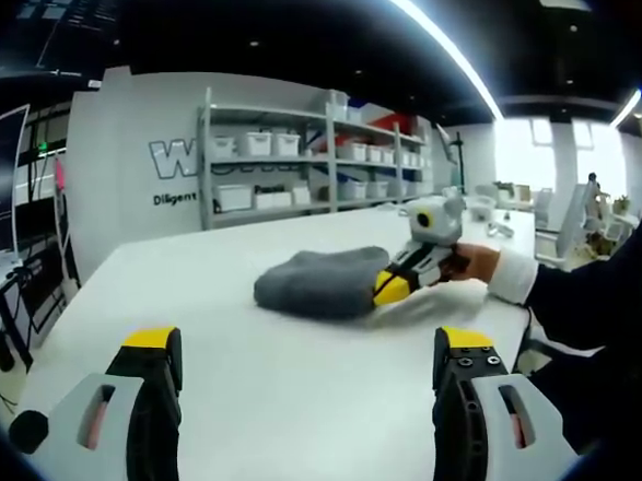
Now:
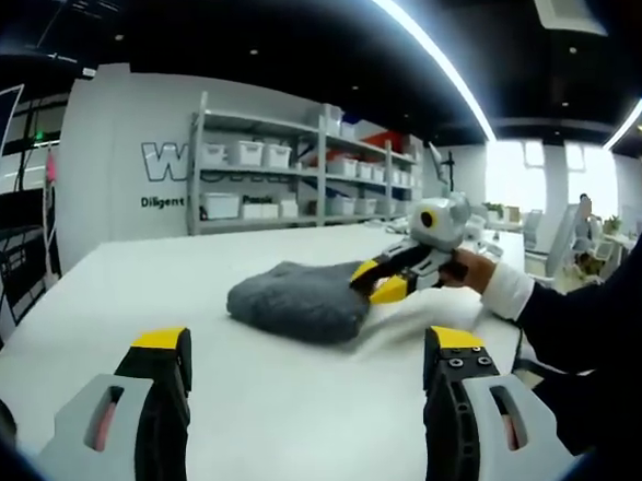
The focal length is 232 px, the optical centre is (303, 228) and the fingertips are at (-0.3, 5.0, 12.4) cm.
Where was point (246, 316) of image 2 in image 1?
[272, 304]
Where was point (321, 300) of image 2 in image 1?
[337, 284]
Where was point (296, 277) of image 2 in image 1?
[313, 264]
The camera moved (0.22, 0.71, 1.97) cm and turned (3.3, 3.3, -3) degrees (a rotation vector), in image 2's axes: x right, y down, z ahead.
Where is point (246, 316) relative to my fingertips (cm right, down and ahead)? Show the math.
Match in image 1: (272, 304)
Lens distortion: small
Without the rotation = (272, 304) rotated by (-3.3, -3.3, 3) degrees = (253, 318)
Shift in x = 253 − 246 = 7 px, too small to triangulate
Depth by eye ≈ 29.9 cm
Right of the camera ≈ -7.9 cm
Down from the camera ≈ 12.2 cm
Offset = (right, down, depth) − fingertips = (-7.9, 12.2, 29.9) − (-0.3, 5.0, 12.4) = (-7.6, 7.2, 17.5) cm
Between the fingers? no
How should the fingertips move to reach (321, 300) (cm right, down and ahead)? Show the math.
Match in image 1: (337, 284)
Lens distortion: small
Without the rotation = (337, 284) rotated by (-3.3, -3.3, 3) degrees = (321, 299)
Shift in y = 299 − 300 = -1 px, too small to triangulate
Depth by eye ≈ 28.0 cm
Right of the camera ≈ 2.2 cm
Down from the camera ≈ 9.0 cm
Offset = (right, down, depth) − fingertips = (2.2, 9.0, 28.0) − (-0.3, 5.0, 12.4) = (2.5, 4.0, 15.6) cm
Between the fingers? no
